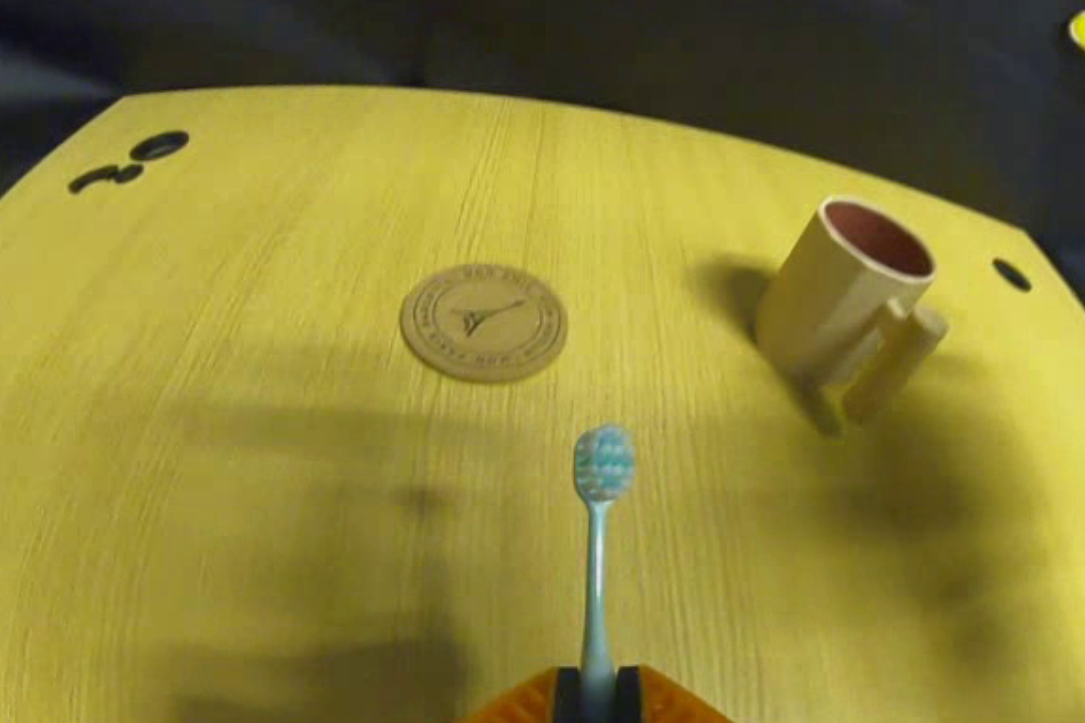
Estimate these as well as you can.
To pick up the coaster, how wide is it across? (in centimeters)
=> 8.8 centimetres
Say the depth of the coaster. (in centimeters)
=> 31.8 centimetres
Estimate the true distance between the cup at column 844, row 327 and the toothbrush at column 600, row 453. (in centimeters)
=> 20.4 centimetres
